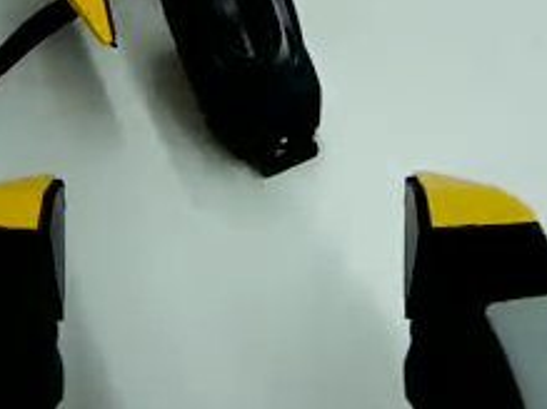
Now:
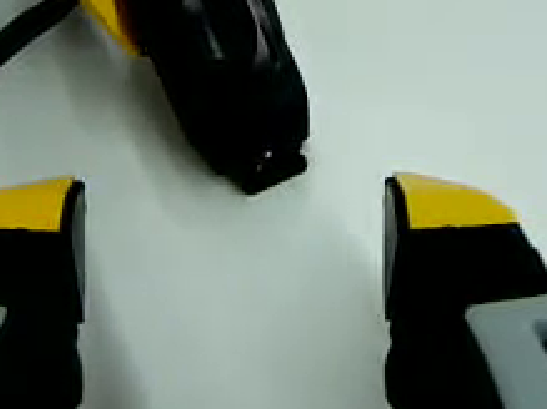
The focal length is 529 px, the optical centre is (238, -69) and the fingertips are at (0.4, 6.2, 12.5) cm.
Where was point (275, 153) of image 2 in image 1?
[290, 140]
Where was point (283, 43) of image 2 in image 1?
[300, 40]
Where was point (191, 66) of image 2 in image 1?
[218, 62]
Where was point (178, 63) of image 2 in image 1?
[205, 59]
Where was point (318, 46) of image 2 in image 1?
[330, 40]
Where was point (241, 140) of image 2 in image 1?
[263, 134]
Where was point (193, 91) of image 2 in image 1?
[216, 84]
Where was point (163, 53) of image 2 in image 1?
[190, 49]
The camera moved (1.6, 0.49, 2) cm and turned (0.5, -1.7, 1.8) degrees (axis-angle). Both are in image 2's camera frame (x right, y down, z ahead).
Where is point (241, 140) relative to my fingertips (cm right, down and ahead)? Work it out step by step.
Match in image 1: (263, 134)
Lens distortion: large, but it mostly cancels out here
Corrected for the turn = (263, 134) rotated by (-0.5, 1.7, -1.8) degrees = (285, 139)
Parallax in x = 285 - 241 = 44 px
Pixels from centre = 285 - 238 = 47 px
Depth = (focal length * move right - pixels from centre * move ahead) / parallax = (529 * 1.6 - 47 * 2) / 44 = (846.4 - 94) / 44 = 752.4 / 44 = 17.1 cm
Right of the camera: about 0.1 cm
Down from the camera: about 7.2 cm
Offset = (right, down, depth) - fingertips = (0.1, 7.2, 17.1) - (0.4, 6.2, 12.5) = (-0.3, 1.0, 4.6) cm
Between the fingers? no
